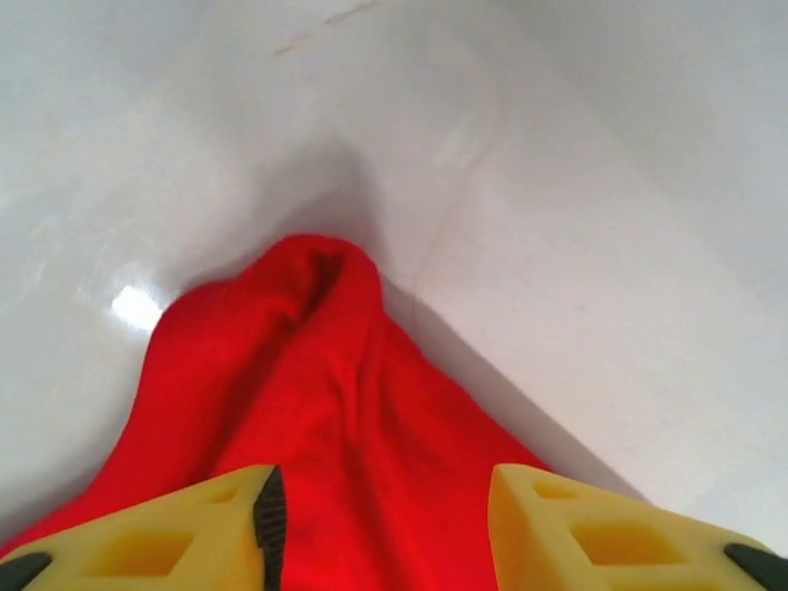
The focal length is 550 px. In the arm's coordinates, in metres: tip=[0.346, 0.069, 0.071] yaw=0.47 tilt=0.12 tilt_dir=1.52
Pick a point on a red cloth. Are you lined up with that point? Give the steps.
Red cloth: pixel (280, 365)
Going straight down, the gripper lands at: (372, 363)
Gap right in the picture ≈ -0.023 m
Gap up in the picture ≈ 0.001 m
Picture right, in the arm's axes = (cos(yaw), sin(yaw)) = (cos(0.47), sin(0.47)) = (0.892, 0.453)
Picture up, in the arm's axes = (-sin(yaw), cos(yaw)) = (-0.453, 0.892)
Move = gap right × picture right + gap up × picture up = -0.023 × (0.892, 0.453) + 0.001 × (-0.453, 0.892) = (-0.021, -0.010) m
Target = tip + move = (0.346, 0.069) + (-0.021, -0.010) = (0.325, 0.059) m
Length of the move = √((-0.021)² + (-0.010)²) = 0.023 m
Lined up (within 0.02 m)? 0.023 ≥ 0.02, so no
